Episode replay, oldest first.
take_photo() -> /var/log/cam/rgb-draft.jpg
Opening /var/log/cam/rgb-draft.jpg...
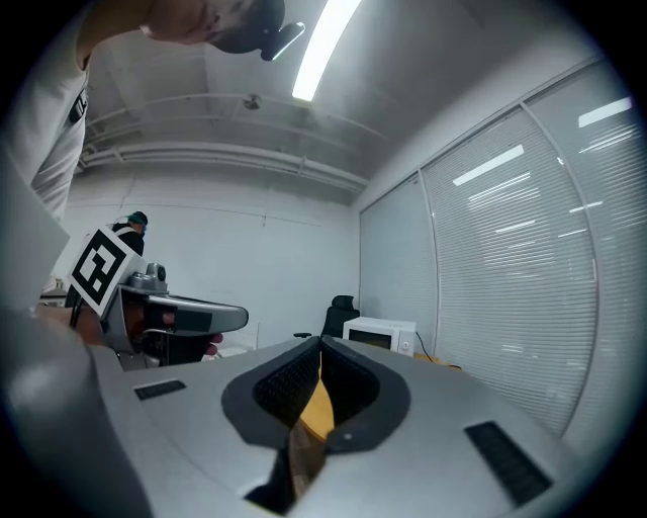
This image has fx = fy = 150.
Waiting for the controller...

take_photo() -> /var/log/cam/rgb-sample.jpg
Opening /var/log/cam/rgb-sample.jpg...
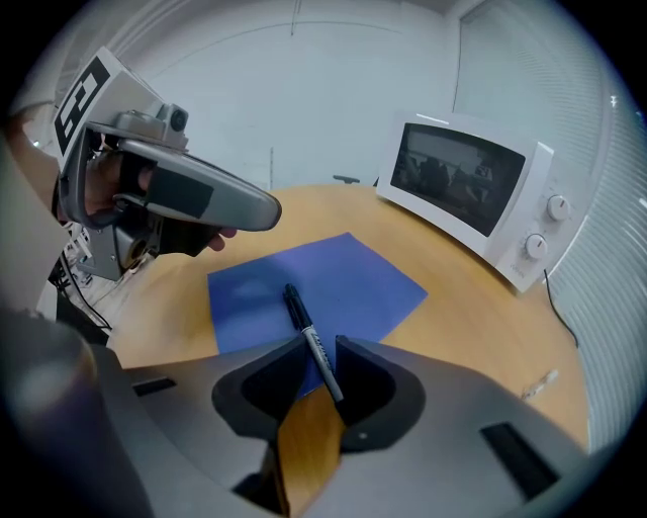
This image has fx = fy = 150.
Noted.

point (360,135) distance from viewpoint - 1.1 m
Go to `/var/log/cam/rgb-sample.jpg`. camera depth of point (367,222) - 0.3 m
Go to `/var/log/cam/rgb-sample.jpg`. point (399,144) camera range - 0.3 m
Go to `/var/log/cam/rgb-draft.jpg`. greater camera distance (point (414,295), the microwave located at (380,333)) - point (414,295)
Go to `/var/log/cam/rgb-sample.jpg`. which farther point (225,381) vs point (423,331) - point (423,331)
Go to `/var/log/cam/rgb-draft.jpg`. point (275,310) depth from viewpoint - 1.8 m
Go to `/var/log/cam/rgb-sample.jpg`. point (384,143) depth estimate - 1.1 m
